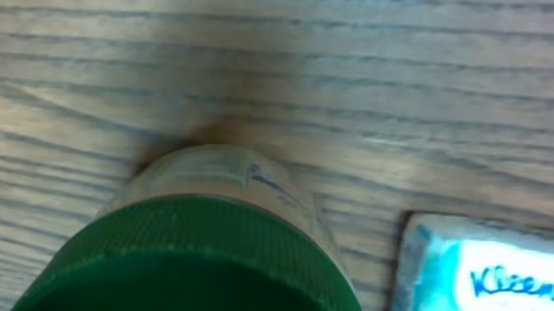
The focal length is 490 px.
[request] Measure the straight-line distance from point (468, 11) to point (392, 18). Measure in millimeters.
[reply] 20
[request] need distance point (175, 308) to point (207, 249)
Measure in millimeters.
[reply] 10
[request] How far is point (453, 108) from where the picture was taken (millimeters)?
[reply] 149
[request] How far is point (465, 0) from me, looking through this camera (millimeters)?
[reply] 144
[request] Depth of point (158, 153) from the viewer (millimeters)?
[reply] 148
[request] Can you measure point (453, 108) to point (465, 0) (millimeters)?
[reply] 29
